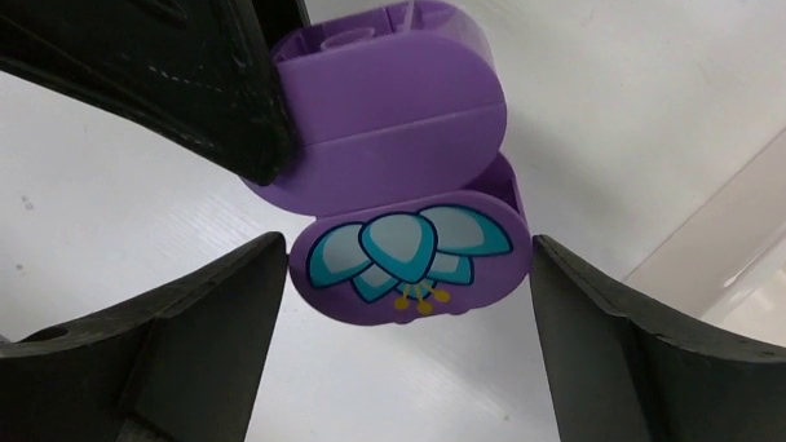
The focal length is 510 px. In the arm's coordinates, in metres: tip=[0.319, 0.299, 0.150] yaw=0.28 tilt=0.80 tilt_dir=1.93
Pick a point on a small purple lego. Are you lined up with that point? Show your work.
Small purple lego: pixel (406, 184)
Spot straight below the gripper: (405, 246)
Offset right in the image ≈ 0.004 m
Offset up in the image ≈ 0.021 m
Image right, in the arm's axes = (cos(yaw), sin(yaw)) = (cos(0.28), sin(0.28)) = (0.961, 0.276)
Image up, in the arm's axes = (-sin(yaw), cos(yaw)) = (-0.276, 0.961)
Move = offset right * image right + offset up * image up = 0.004 * (0.961, 0.276) + 0.021 * (-0.276, 0.961) = (-0.002, 0.021) m
Target = tip + move = (0.319, 0.299) + (-0.002, 0.021) = (0.317, 0.320) m
Length of the move = sqrt((-0.002)^2 + 0.021^2) = 0.021 m
Lined up (within 0.02 m)? 0.021 >= 0.02, so no
